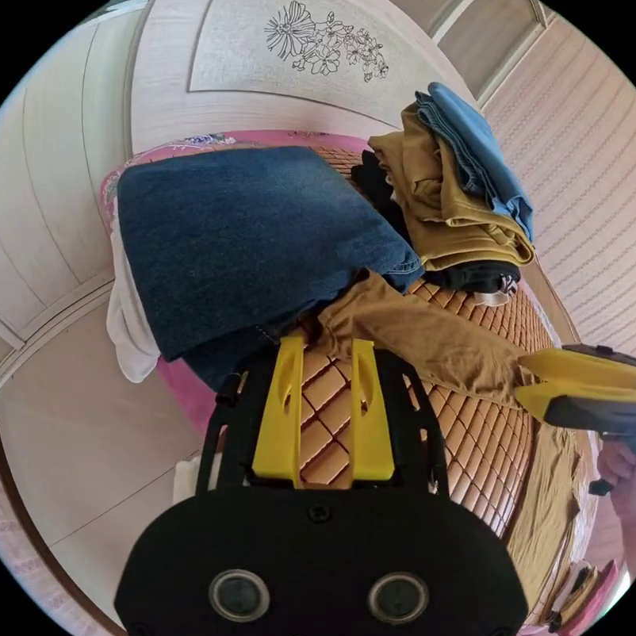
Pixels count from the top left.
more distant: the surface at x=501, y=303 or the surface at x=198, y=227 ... the surface at x=501, y=303
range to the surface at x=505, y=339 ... 16.4 inches
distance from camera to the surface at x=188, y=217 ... 7.9 inches
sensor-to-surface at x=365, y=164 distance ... 18.7 inches
